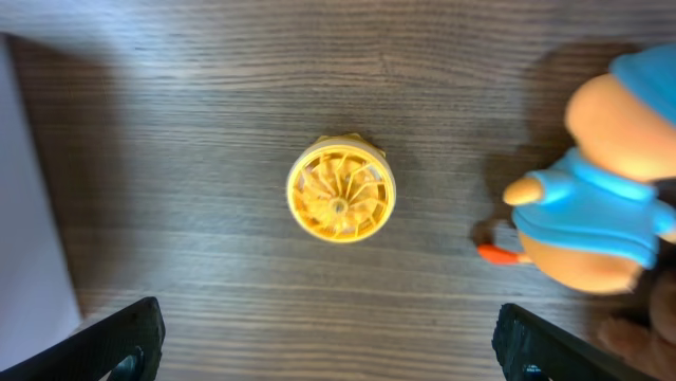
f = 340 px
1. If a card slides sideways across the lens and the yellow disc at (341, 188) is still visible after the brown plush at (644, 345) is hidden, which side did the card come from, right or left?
right
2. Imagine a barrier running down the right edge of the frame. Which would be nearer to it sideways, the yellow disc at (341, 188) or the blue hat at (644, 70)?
the blue hat
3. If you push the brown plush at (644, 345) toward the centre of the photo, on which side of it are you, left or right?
right
